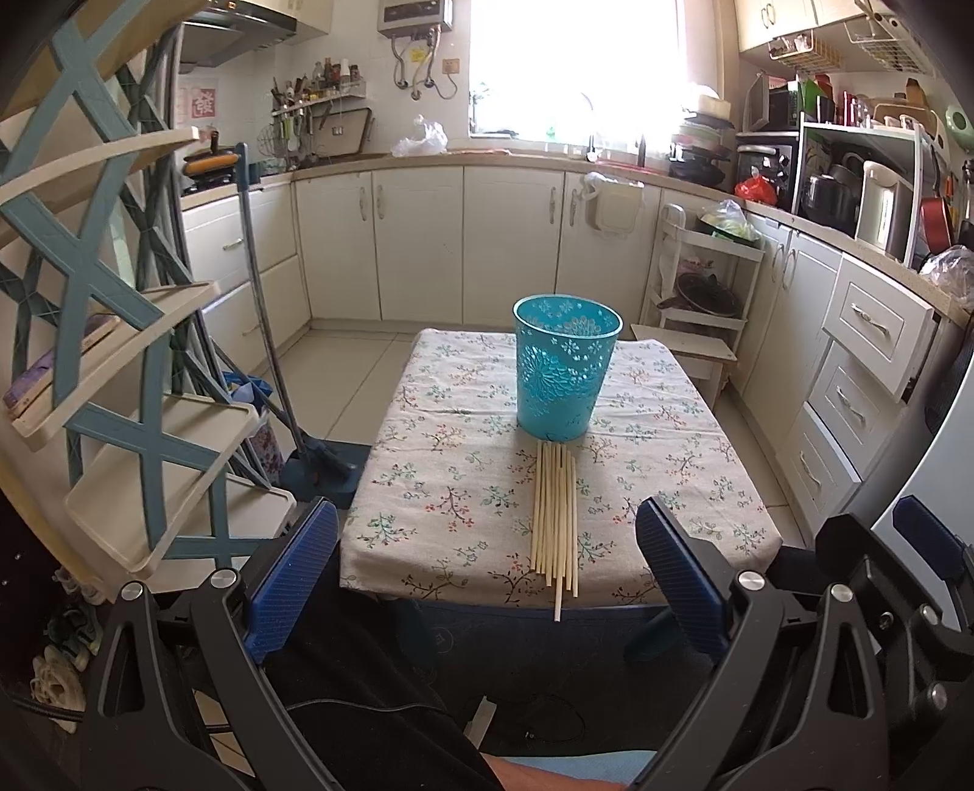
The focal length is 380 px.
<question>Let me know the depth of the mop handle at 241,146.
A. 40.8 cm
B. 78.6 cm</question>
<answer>A. 40.8 cm</answer>
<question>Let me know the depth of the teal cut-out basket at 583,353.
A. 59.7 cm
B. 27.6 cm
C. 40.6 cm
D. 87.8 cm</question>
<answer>C. 40.6 cm</answer>
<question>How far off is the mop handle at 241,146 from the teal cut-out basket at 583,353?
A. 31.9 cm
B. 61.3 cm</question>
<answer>B. 61.3 cm</answer>
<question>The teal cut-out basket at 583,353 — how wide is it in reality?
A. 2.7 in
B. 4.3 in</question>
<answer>B. 4.3 in</answer>
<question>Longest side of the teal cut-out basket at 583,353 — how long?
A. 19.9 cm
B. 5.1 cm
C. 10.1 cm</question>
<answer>A. 19.9 cm</answer>
